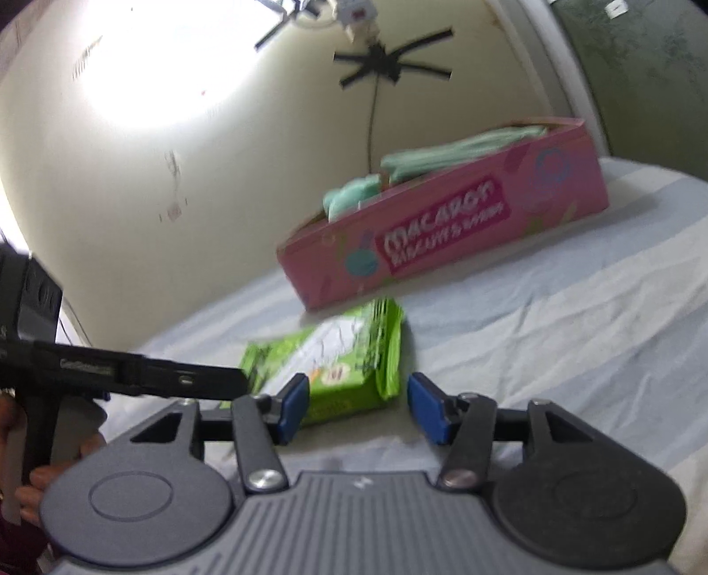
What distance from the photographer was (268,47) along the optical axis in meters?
0.438

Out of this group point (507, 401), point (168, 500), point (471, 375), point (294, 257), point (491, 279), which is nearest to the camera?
point (168, 500)

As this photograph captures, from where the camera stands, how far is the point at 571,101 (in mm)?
416

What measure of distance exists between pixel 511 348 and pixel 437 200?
0.128m

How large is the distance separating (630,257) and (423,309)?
0.145 m

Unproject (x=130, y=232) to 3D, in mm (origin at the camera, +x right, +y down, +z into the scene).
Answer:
(-526, -169, 597)

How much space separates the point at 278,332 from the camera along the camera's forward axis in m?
0.315

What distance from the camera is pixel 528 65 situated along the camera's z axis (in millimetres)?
421

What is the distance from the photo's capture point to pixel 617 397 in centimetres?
10.1

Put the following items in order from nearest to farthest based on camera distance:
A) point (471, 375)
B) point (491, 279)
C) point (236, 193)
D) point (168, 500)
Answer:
point (168, 500), point (471, 375), point (491, 279), point (236, 193)

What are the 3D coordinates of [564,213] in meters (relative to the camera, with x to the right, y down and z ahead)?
(0.156, -0.073, 0.215)

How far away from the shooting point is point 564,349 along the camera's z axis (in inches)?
5.29

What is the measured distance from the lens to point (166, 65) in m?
0.436

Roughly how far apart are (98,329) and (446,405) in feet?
3.285

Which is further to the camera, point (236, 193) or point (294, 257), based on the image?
point (236, 193)

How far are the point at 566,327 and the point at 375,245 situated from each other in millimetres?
161

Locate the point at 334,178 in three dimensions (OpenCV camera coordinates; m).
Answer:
(-0.052, -0.231, 0.556)

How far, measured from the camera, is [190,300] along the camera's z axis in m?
0.671

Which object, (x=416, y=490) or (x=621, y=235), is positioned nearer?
(x=416, y=490)

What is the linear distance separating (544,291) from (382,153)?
0.452 metres

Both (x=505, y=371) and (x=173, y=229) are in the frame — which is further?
(x=173, y=229)

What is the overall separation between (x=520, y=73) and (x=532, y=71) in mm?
30

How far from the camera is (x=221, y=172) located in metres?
0.548
